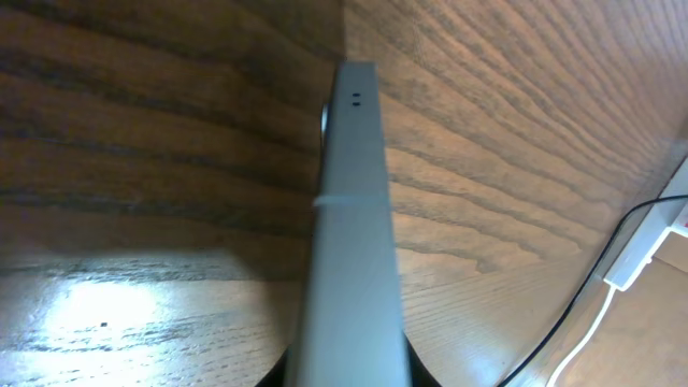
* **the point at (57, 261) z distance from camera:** 6.5cm
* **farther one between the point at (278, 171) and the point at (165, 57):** The point at (278, 171)
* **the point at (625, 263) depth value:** 46.1cm
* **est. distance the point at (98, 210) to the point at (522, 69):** 13.7cm
